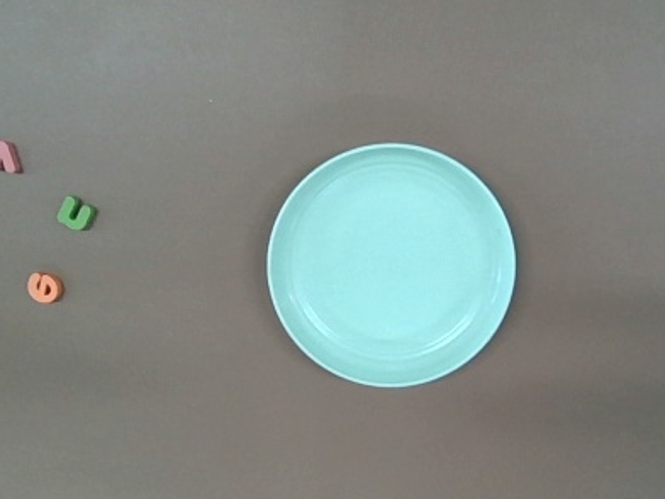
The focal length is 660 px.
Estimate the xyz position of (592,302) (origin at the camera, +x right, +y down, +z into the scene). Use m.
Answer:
(0.220, 0.045, 0.536)

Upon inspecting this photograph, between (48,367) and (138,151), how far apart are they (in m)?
0.212

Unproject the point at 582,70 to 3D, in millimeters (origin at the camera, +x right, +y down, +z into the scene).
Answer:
(194, -138, 508)

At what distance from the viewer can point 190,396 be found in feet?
1.931

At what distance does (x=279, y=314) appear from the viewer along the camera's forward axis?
538mm

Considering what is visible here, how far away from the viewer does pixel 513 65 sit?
20.17 inches

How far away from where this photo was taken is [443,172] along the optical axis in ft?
1.689

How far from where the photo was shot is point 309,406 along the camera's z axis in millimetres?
579

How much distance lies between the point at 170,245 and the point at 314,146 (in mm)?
147

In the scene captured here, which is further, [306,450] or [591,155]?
[306,450]

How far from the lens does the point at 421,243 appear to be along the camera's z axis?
0.539 m

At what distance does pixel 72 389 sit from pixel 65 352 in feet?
0.116

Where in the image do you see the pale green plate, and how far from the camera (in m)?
(391,265), 0.545 m

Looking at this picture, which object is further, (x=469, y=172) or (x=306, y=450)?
(x=306, y=450)

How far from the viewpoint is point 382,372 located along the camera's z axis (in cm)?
55.1

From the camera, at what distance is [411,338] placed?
0.554m

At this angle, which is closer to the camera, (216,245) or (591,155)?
(591,155)

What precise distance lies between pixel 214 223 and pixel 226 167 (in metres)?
0.047
